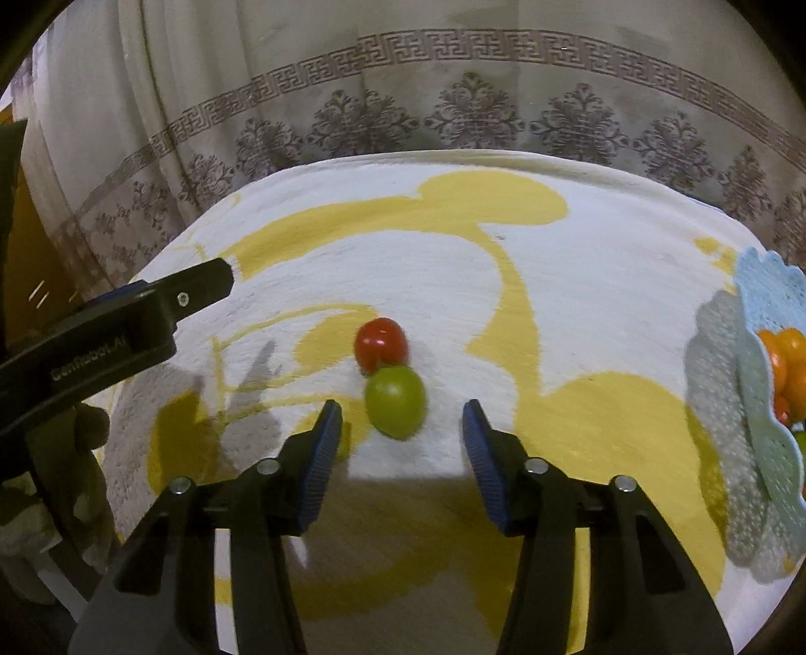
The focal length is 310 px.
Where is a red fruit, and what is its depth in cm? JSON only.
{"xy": [381, 344], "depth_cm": 14.6}
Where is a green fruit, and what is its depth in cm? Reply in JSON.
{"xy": [396, 401], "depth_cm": 12.4}
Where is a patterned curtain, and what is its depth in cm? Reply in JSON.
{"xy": [403, 90], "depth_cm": 33.2}
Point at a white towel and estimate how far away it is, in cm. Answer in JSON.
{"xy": [453, 262], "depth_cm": 20.8}
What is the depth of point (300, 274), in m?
0.226
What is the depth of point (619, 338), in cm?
14.4
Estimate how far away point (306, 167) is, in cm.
38.8
